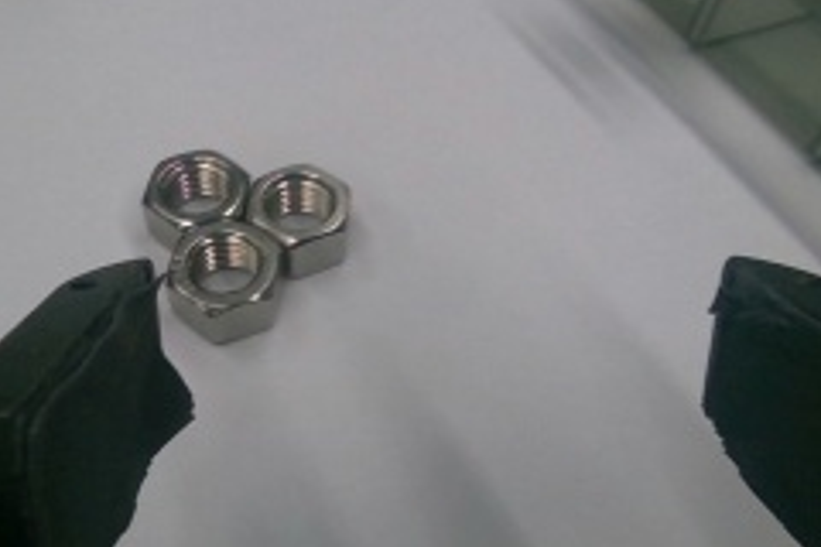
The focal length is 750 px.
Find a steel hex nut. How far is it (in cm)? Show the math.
Location: (196, 193)
Endpoints: (146, 212), (243, 171)
Span in pixels = √((243 - 146)² + (212 - 171)²) = 105 px
Real span ≈ 2.2 cm
Distance = focal length × real span / span in pixels = 750 × 2.2 / 105 = 15.7 cm
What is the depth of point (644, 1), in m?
0.23
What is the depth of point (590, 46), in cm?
21.2
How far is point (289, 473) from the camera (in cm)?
13.4
